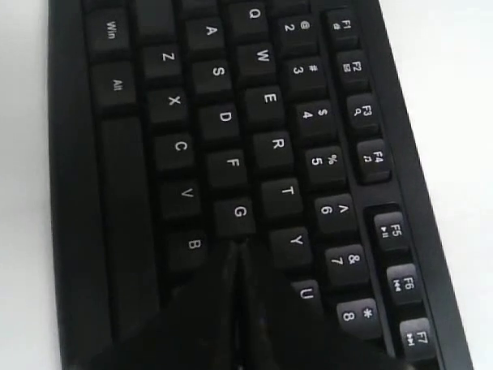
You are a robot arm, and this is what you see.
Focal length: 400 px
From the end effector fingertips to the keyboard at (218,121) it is 68 mm.
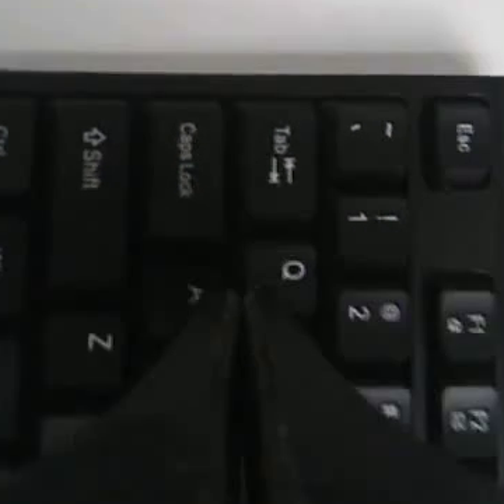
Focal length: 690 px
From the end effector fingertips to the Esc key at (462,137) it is 67 mm.
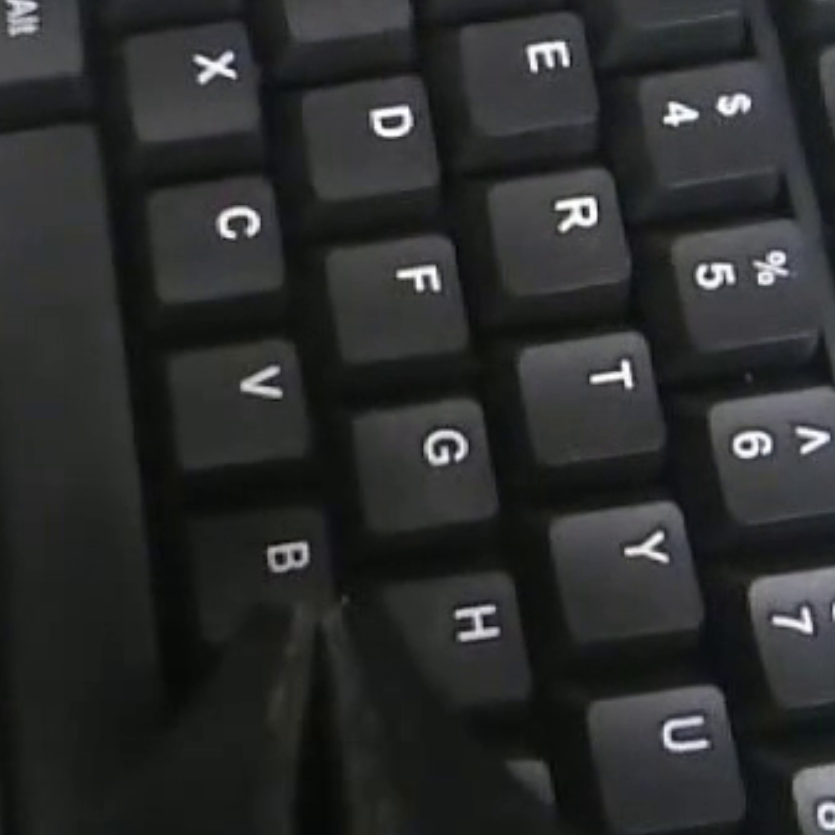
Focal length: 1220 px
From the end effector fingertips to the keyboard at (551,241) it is 61 mm.
